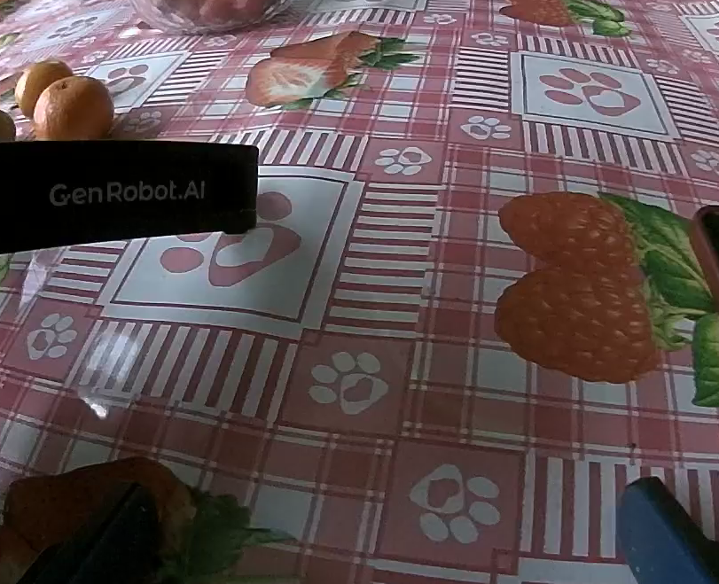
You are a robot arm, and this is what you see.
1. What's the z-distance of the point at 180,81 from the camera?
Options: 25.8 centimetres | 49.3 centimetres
25.8 centimetres
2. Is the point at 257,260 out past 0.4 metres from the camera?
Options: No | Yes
No
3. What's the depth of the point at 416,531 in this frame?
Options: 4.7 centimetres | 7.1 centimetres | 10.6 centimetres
10.6 centimetres
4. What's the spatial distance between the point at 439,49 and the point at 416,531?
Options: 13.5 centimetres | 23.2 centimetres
23.2 centimetres
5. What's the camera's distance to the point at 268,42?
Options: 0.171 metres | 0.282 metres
0.282 metres
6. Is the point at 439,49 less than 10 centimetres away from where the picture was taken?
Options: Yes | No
No
